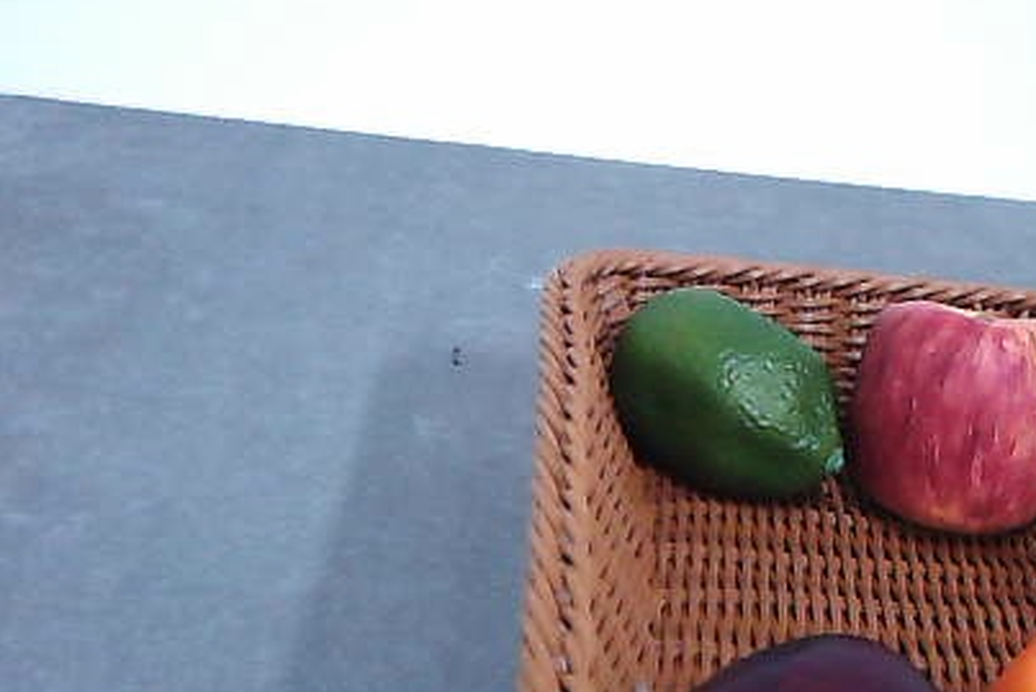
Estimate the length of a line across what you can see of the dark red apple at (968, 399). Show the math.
True span ≈ 6.4 cm
Edge pixels: (949, 527), (981, 313)
Span in the image = sqrt((981 - 949)^2 + (527 - 313)^2) = 216 px
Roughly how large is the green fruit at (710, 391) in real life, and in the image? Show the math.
True span ≈ 7.8 cm
Edge pixels: (618, 345), (841, 457)
Span in the image = sqrt((841 - 618)^2 + (457 - 345)^2) = 250 px
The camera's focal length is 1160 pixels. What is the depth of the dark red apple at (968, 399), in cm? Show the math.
Distance from the camera = focal length * true span / span in the image = 1160 * 6.4 / 216 = 34.4 cm
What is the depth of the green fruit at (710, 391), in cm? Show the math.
Distance from the camera = focal length * true span / span in the image = 1160 * 7.8 / 250 = 36.2 cm
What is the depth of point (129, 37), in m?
0.648
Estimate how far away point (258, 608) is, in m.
0.320
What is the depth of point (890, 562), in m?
0.363
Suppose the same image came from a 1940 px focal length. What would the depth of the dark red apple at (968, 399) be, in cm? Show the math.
Distance from the camera = focal length * true span / span in the image = 1940 * 6.4 / 216 = 57.5 cm
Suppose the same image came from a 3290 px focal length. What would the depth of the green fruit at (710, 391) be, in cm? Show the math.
Distance from the camera = focal length * true span / span in the image = 3290 * 7.8 / 250 = 102.6 cm
